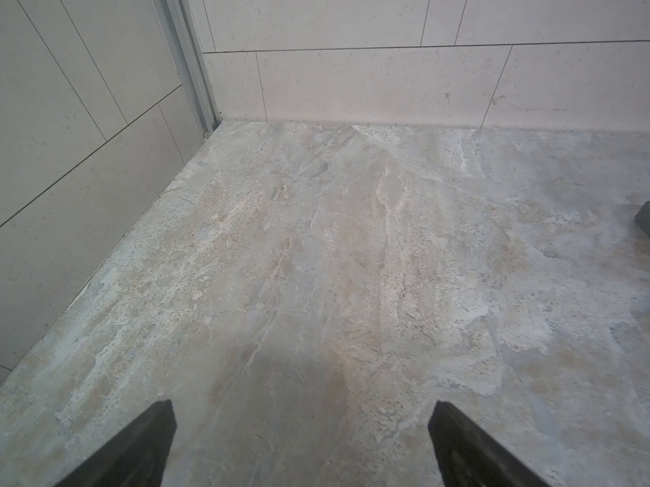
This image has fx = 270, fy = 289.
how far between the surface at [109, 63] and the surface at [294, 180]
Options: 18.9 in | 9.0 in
9.0 in
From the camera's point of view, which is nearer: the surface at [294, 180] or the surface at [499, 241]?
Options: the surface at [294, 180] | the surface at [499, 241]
the surface at [499, 241]
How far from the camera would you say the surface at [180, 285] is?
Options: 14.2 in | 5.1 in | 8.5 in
8.5 in
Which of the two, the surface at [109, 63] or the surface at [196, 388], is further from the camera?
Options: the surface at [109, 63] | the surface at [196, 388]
the surface at [109, 63]
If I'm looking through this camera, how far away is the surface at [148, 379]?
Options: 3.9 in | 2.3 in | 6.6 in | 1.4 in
6.6 in
